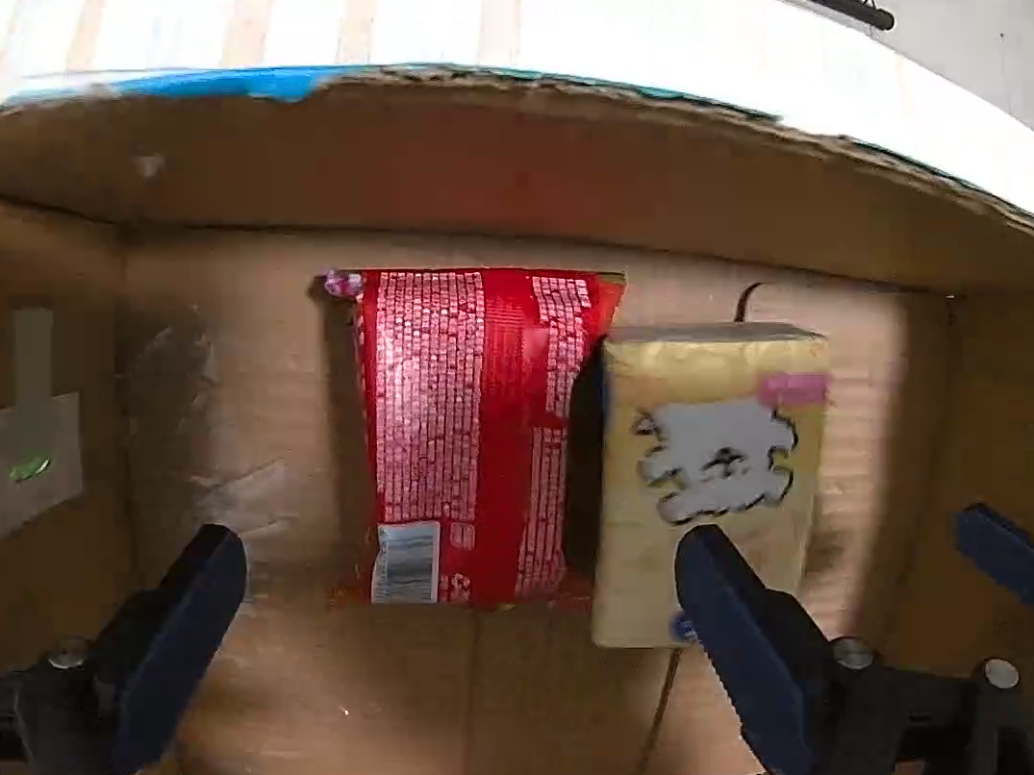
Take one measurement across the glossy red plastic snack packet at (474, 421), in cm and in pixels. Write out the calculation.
Real span ≈ 9.1 cm
Edges: (474, 268), (474, 604)
Span in the image = 604 - 268 = 336 px
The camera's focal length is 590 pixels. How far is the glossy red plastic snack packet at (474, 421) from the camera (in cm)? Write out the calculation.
Distance from the camera = focal length × real span / span in the image = 590 × 9.1 / 336 = 16.0 cm
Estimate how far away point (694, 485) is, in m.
0.140
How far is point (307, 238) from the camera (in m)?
0.163
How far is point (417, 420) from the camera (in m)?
0.146
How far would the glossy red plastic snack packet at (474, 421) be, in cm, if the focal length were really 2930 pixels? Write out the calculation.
Distance from the camera = focal length × real span / span in the image = 2930 × 9.1 / 336 = 79.4 cm
